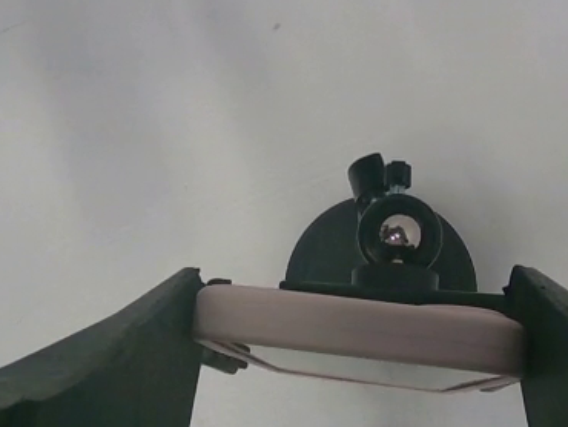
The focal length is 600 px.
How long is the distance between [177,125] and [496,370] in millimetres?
334

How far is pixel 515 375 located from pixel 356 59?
1.028 feet

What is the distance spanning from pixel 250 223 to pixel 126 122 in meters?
0.12

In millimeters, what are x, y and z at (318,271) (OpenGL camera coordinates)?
(21, -34, -350)

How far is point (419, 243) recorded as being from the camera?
19.3 centimetres

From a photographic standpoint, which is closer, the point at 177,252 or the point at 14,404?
the point at 14,404

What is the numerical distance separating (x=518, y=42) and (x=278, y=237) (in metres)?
0.20

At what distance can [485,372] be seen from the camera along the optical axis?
0.12 m

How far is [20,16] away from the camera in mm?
465

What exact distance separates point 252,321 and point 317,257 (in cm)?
22.4

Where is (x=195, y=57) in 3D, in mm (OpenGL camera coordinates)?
(-60, 108, -428)

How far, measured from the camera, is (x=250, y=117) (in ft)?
1.34

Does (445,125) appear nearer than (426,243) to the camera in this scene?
No

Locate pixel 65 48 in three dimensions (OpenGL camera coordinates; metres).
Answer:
(-0.154, 0.118, -0.451)

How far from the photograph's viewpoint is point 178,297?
12.8 centimetres

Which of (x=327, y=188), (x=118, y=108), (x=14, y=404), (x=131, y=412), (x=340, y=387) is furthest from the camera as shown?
(x=118, y=108)

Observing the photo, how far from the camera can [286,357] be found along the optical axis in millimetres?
136

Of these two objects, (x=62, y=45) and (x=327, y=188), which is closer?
(x=327, y=188)

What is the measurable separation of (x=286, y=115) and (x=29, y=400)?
340 mm

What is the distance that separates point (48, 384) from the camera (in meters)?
0.08

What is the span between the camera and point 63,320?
406 mm

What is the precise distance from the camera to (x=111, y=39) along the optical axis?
0.45 meters

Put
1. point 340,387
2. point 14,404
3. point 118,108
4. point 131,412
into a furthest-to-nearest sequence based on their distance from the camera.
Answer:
1. point 118,108
2. point 340,387
3. point 131,412
4. point 14,404
